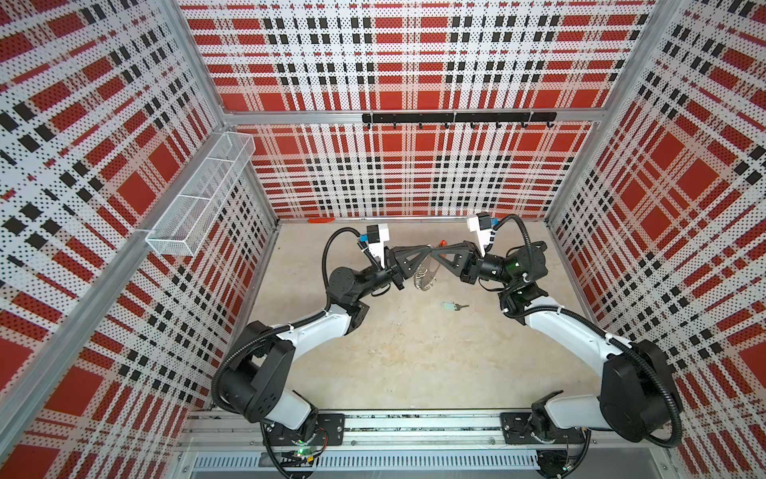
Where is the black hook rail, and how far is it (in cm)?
(550, 118), 90.9 cm
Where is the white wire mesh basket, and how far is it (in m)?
(180, 234), 0.693 m
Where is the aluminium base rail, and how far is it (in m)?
(380, 444), 0.738 m
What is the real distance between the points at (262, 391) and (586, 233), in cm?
110.3
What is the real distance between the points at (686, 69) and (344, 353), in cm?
113.5
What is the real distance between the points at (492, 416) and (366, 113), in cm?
94.6
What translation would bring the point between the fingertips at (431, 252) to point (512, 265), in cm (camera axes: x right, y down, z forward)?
15.8, 2.7, -5.9
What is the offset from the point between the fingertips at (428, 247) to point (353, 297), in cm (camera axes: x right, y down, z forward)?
-16.6, 11.0, -2.2
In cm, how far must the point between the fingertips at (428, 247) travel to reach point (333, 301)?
24.1
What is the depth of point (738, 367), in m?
0.578
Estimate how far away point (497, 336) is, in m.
0.920
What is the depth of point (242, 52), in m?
0.800
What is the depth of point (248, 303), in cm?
104.1
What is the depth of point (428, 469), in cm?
69.8
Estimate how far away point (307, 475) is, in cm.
69.0
